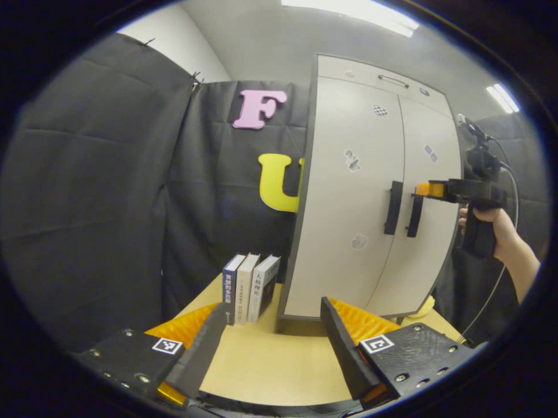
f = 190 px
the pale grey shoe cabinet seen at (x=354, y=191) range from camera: 19.6 centimeters
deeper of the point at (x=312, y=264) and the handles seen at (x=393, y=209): the point at (x=312, y=264)
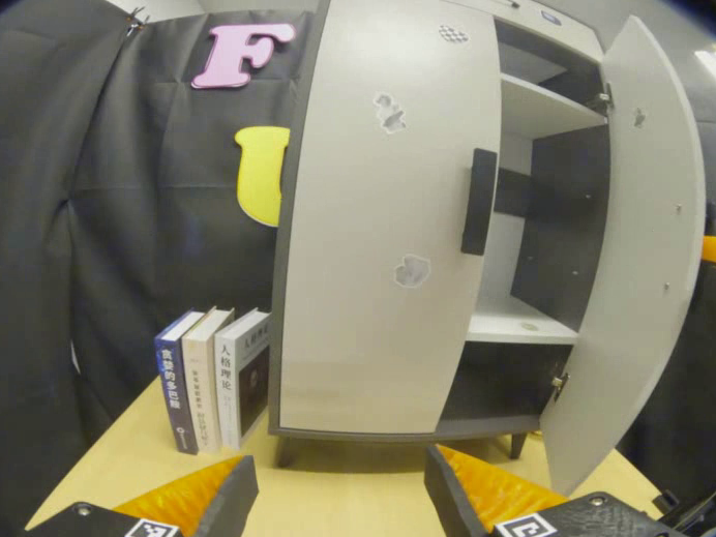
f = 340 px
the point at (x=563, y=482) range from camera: 16.8 centimeters
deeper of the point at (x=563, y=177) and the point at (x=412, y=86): the point at (x=563, y=177)
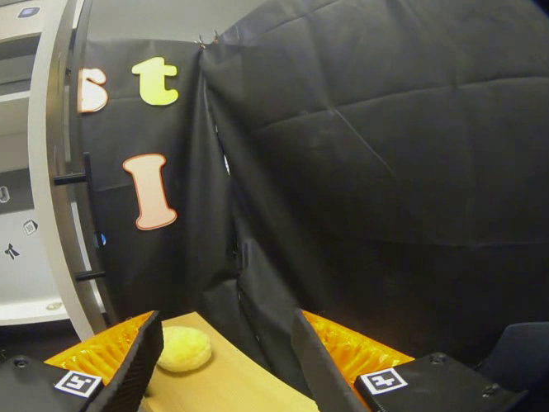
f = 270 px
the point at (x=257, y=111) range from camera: 79.2 centimeters
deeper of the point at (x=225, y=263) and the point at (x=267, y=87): the point at (x=225, y=263)
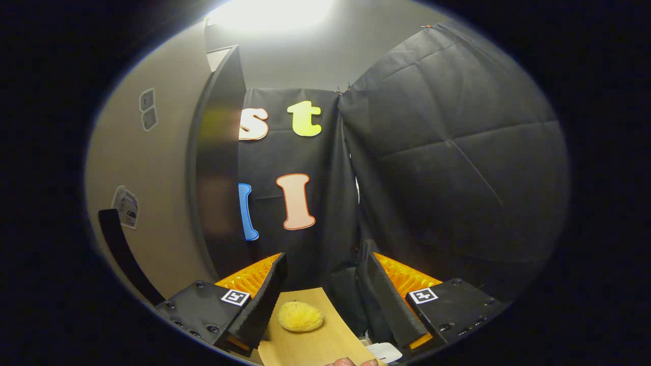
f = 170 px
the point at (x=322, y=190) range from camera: 83.5 centimeters
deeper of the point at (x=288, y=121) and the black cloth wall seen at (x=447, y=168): the point at (x=288, y=121)
